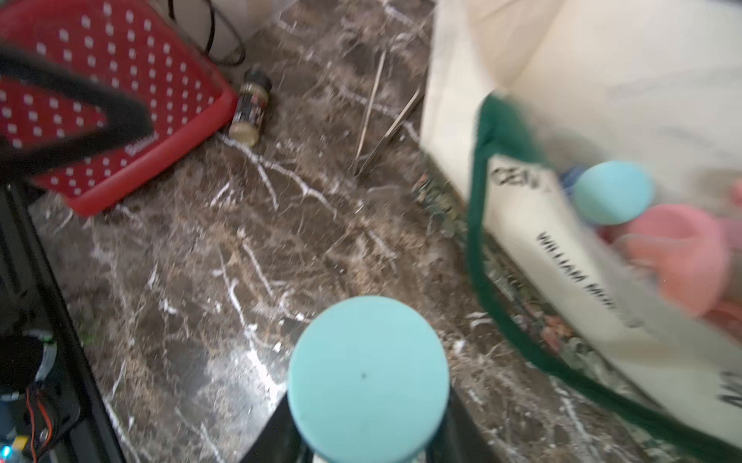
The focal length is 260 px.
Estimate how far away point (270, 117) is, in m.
0.415
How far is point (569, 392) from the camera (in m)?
0.258
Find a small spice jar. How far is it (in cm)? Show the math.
Pixel: (250, 110)
Endpoints: (240, 142), (261, 71)
Size in the image = √((261 − 240)² + (142 − 71)²) = 74 px
Actual size ≈ 11.2 cm
Distance from the camera = focal length × actual size ÷ size in the image = 260 × 11.2 ÷ 74 = 39.4 cm
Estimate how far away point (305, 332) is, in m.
0.077
